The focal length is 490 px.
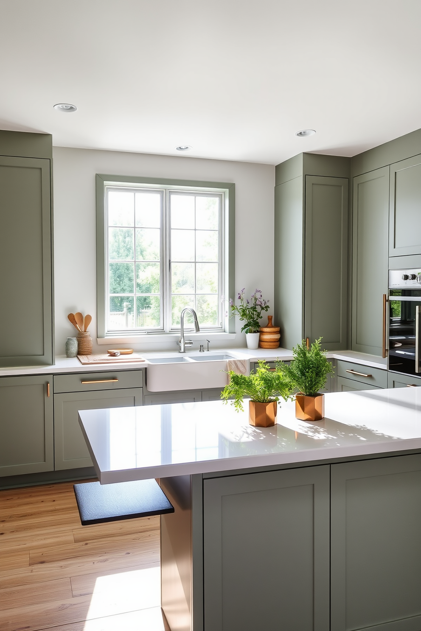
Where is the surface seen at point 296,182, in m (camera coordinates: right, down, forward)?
(0.77, -1.19, 4.36)

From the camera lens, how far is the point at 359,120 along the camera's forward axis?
3445 mm

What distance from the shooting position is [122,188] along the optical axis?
4371 mm

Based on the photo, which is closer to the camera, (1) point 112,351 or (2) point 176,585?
(2) point 176,585

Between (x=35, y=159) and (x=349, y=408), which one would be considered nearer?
(x=349, y=408)

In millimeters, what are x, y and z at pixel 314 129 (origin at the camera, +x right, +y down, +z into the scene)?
(771, -1387, 3633)

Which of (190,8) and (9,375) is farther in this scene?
(9,375)

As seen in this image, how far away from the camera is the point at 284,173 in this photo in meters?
4.61

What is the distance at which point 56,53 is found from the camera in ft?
8.03

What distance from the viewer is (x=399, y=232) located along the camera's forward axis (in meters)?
3.80

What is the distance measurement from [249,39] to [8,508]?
124 inches

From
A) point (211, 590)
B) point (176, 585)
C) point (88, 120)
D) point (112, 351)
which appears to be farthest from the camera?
point (112, 351)

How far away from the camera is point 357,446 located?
5.34 feet

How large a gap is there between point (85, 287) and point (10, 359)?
92 centimetres

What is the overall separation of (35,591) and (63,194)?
2978 mm

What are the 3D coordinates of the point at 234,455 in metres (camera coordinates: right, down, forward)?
(0.07, 0.43, 1.51)

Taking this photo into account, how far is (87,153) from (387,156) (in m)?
2.49

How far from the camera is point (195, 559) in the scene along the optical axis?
1.54 meters

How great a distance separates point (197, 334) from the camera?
4559 mm

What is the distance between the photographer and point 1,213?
3562 mm

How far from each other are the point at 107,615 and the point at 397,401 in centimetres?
163

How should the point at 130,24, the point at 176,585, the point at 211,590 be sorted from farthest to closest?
the point at 130,24 → the point at 176,585 → the point at 211,590

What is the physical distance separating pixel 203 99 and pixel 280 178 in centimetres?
177
